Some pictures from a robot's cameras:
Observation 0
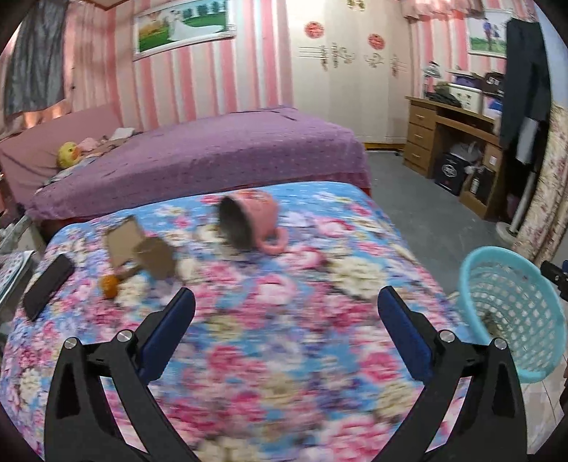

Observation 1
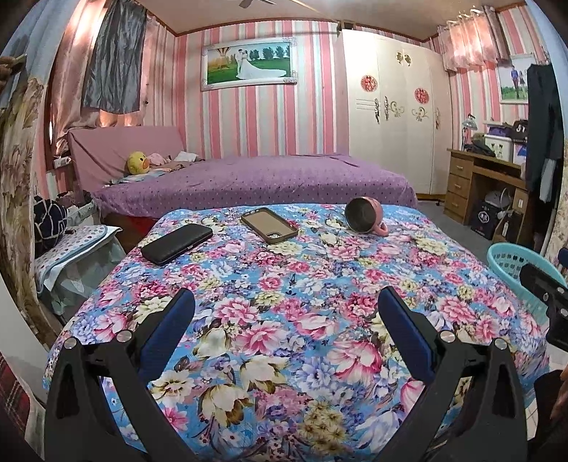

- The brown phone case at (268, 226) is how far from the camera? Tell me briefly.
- Depth: 0.508 m.
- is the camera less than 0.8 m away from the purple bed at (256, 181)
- Nope.
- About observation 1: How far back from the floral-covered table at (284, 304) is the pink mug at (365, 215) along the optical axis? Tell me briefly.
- Around 0.182 m deeper.
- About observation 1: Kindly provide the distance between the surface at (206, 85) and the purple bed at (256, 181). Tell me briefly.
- Close to 2.460 m.
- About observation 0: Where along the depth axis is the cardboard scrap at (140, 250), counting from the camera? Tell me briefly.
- Looks like 0.235 m.
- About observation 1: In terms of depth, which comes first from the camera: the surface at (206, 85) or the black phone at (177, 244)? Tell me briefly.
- That's the black phone at (177, 244).
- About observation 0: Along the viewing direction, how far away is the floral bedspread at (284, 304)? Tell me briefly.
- About 0.231 m from the camera.
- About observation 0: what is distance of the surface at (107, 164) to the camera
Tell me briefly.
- Close to 0.979 m.
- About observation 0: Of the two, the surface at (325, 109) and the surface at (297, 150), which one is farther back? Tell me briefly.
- The surface at (325, 109) is deeper.
